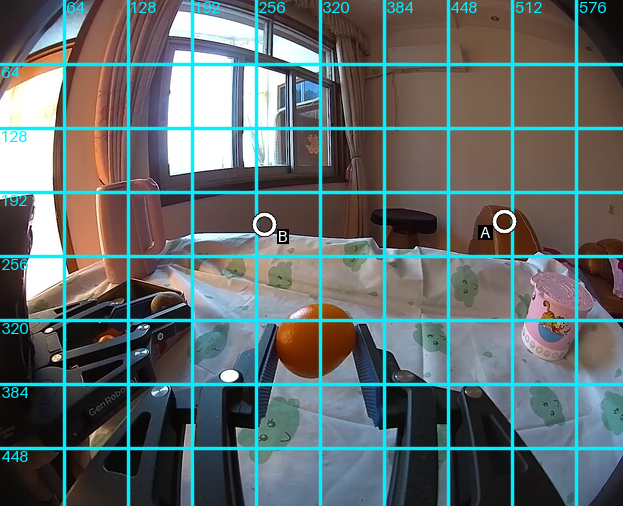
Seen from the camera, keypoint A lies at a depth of 94.8 cm.
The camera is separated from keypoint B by 162.2 cm.
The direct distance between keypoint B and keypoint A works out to 151.1 cm.
